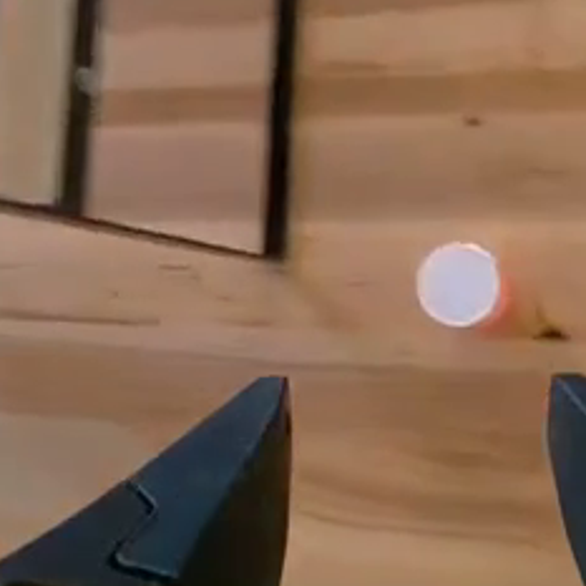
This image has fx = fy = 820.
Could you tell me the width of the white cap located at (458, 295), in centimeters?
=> 3
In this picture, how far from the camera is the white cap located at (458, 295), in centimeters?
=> 26
